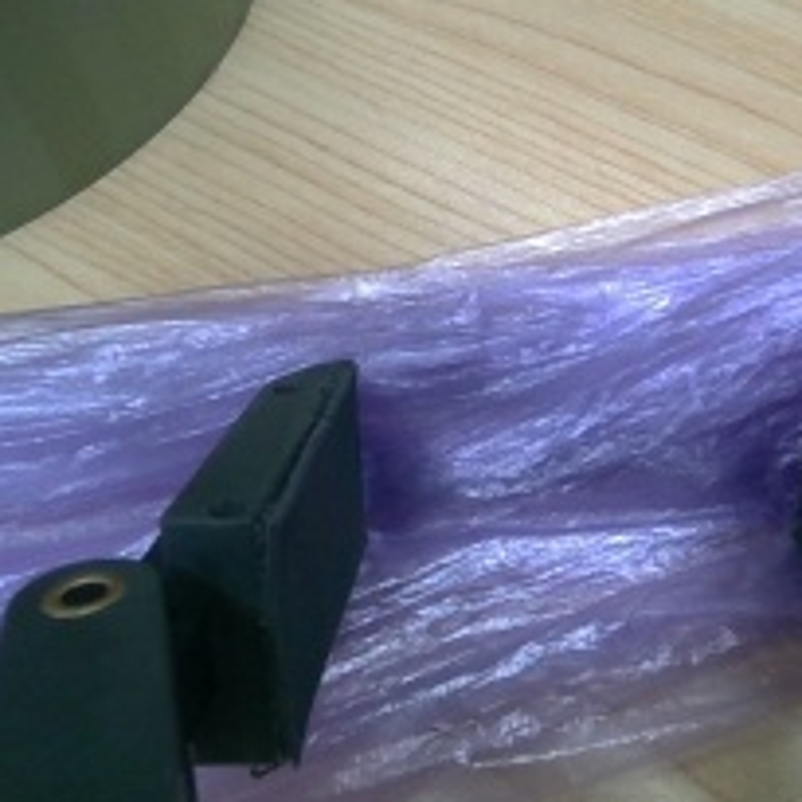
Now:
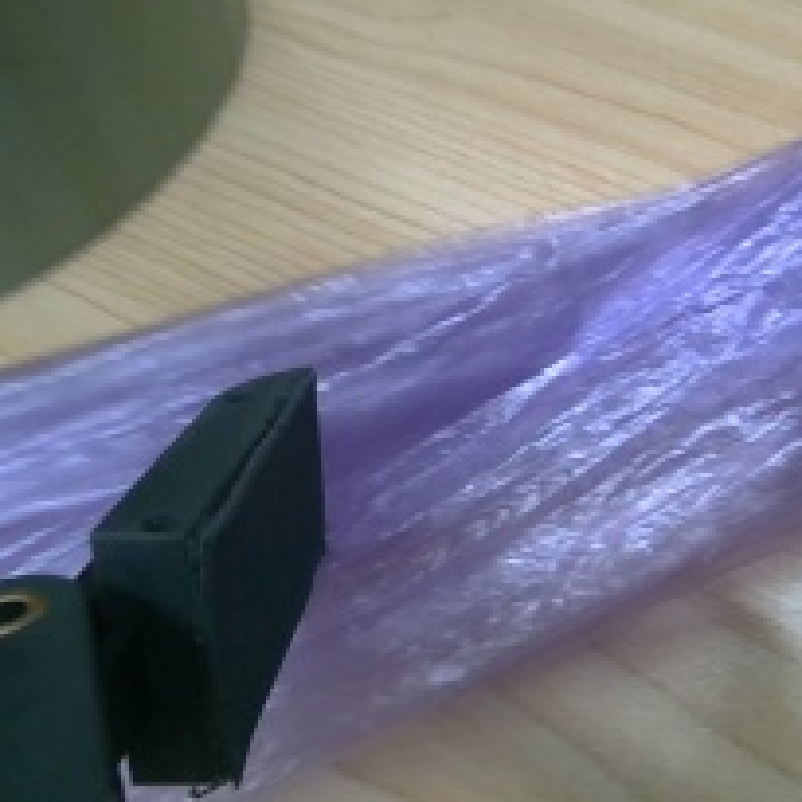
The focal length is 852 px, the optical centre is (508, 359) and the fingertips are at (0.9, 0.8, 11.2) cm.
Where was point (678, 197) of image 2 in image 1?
[744, 200]
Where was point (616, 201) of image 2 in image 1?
[677, 199]
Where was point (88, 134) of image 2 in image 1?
[62, 73]
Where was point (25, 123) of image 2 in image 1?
out of view
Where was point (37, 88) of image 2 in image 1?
[0, 8]
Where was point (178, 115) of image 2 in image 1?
[174, 61]
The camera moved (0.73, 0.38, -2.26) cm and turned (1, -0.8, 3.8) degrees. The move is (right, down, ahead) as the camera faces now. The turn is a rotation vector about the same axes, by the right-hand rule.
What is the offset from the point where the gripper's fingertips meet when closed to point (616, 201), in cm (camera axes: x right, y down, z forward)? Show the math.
In image 1: (677, 199)
Lens distortion: small
Without the rotation = (677, 199) rotated by (-1, 0.8, -3.8) degrees = (678, 203)
Shift in x = 678 - 616 = 62 px
Pixels from centre = 678 - 508 = 170 px
Depth = (focal length × move right - pixels from centre × move ahead) / shift = (852 × 0.73 - 170 × (-2.26)) / 62 = (621.96 - (-384.2)) / 62 = 1006.16 / 62 = 16.2 cm
Right of the camera = (x - centre x) × depth / focal length = (616 - 508) × 16.2 / 852 = 2.1 cm
Down from the camera = (y - centre y) × depth / focal length = (201 - 359) × 16.2 / 852 = -3.0 cm
From the fingertips = (right, down, depth) - fingertips = (2.1, -3.0, 16.2) - (0.9, 0.8, 11.2) = (1.2, -3.8, 5.0) cm
Between the fingers? no
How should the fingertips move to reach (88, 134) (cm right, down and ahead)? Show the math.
In image 1: (62, 73)
Lens distortion: small
Without the rotation = (62, 73) rotated by (-1, 0.8, -3.8) degrees = (62, 121)
Shift in x = 62 - 88 = -26 px
Pixels from centre = 62 - 508 = -446 px
Depth = (focal length × move right - pixels from centre × move ahead) / shift = (852 × 0.73 - (-446) × (-2.26)) / (-26) = (621.96 - 1007.96) / (-26) = -386 / (-26) = 14.8 cm
Right of the camera = (x - centre x) × depth / focal length = (88 - 508) × 14.8 / 852 = -7.3 cm
Down from the camera = (y - centre y) × depth / focal length = (134 - 359) × 14.8 / 852 = -3.9 cm
From the fingertips = (right, down, depth) - fingertips = (-7.3, -3.9, 14.8) - (0.9, 0.8, 11.2) = (-8.2, -4.7, 3.6) cm
Between the fingers? no
